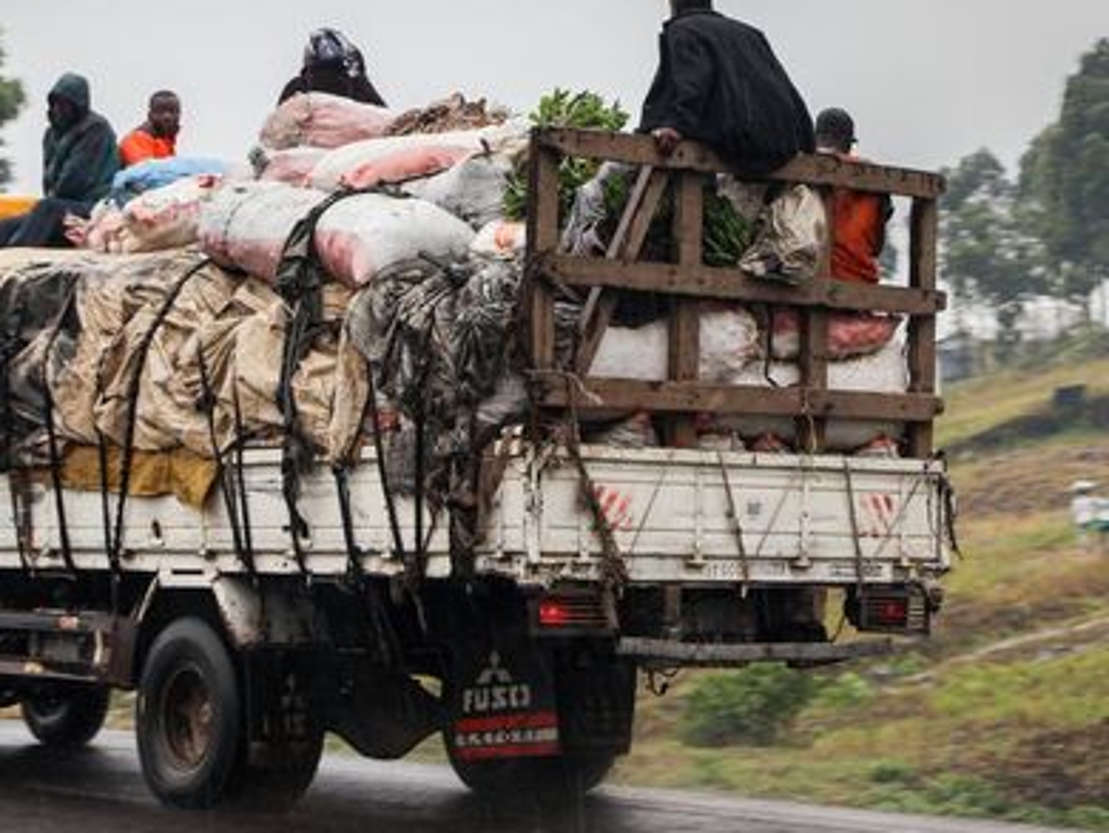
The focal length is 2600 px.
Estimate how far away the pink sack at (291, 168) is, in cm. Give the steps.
Endpoints: (261, 154), (325, 154)
Actual span ≈ 28.5 cm
Span in the image = 325 − 261 = 64 px
Distance = focal length × actual span ÷ span in the image = 2600 × 28.5 ÷ 64 = 1157.8 cm
